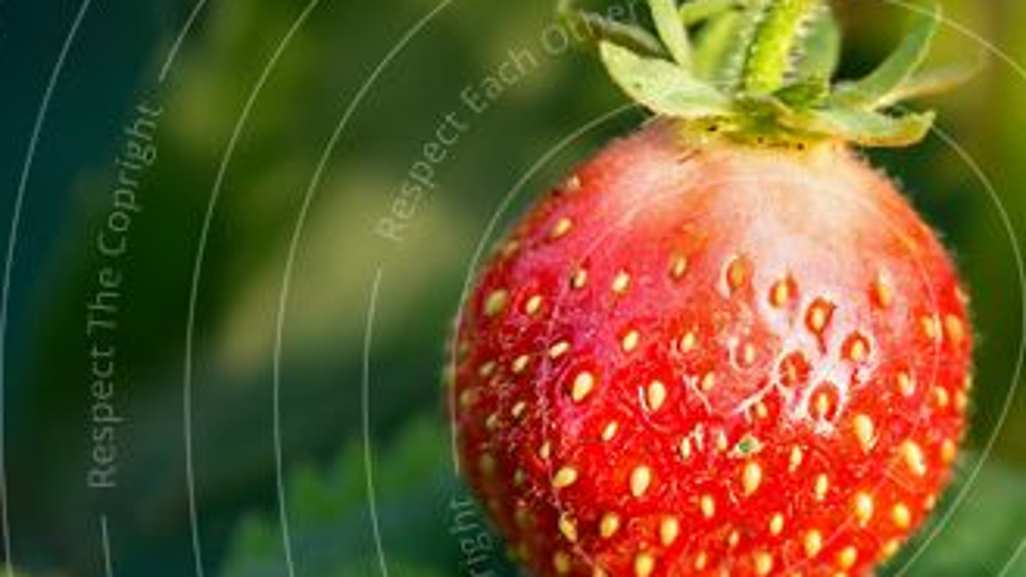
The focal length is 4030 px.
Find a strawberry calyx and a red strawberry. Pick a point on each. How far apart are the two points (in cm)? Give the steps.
Strawberry calyx: at (740, 107), depth ~ 20.9 cm
Red strawberry: at (709, 378), depth ~ 20.8 cm
Offset across the image ~ 1.4 cm
Depth offset = 20.9 - 20.8 = 0.1 cm
Distance = sqrt(offset across the image**2 + depth offset**2) = sqrt(1.4**2 + 0.1**2) = 1.4 cm
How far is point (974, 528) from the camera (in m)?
0.237
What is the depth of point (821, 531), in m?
0.215
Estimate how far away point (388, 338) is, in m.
0.283
